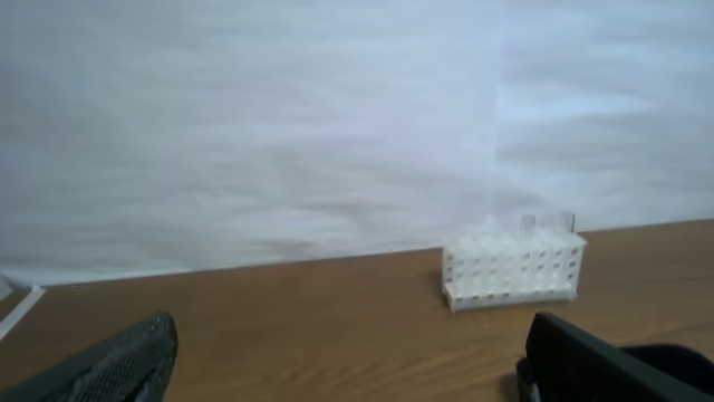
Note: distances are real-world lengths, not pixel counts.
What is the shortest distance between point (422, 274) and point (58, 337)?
55.0 centimetres

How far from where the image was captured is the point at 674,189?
668mm

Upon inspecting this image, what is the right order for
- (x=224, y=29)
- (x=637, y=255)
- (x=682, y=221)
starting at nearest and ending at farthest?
(x=224, y=29) < (x=637, y=255) < (x=682, y=221)

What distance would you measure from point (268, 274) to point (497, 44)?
0.532 metres

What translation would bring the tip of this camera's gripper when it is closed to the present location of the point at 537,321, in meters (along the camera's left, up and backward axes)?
(-0.048, 0.005, 0.004)

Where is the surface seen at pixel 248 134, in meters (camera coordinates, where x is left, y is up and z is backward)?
(0.162, 0.108, -0.580)

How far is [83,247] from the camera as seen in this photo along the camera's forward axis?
0.629 m

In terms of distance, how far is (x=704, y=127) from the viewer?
0.629 m

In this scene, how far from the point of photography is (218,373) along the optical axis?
43.0 centimetres

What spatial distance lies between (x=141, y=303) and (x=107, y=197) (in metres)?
0.186

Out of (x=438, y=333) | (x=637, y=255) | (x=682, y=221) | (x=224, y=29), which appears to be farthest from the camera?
(x=682, y=221)

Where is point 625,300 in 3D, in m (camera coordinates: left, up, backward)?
(-0.381, -0.136, -0.494)

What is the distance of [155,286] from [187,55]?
0.388 metres

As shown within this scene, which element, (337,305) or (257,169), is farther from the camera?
(257,169)

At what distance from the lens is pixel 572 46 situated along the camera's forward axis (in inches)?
22.33

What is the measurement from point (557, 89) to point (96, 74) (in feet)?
2.361

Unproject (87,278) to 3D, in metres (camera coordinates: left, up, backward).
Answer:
(0.476, -0.139, -0.652)

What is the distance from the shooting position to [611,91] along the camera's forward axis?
0.596 metres

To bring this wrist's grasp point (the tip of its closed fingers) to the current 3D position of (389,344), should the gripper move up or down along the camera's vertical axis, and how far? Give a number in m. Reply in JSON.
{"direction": "down", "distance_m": 0.144}

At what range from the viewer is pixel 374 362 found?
0.429m

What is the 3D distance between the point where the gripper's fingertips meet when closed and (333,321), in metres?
0.430

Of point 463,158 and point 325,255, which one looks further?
point 325,255

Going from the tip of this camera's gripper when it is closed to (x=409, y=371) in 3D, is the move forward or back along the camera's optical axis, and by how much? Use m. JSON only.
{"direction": "forward", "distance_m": 0.316}

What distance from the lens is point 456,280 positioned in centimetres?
49.5

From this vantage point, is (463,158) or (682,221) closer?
(463,158)

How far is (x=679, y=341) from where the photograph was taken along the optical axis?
1.383 ft

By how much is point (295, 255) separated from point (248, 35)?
373 mm
